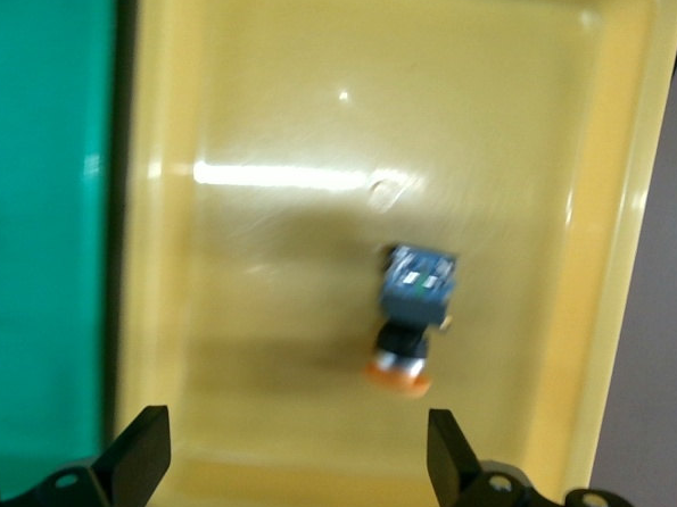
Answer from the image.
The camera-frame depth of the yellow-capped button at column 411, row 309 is 9.4 in.
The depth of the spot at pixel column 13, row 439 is 10.4 in.
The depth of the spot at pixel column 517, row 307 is 10.4 in.
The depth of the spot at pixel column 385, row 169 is 10.0 in.
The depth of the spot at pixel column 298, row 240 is 10.1 in.
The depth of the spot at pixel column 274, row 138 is 9.8 in.
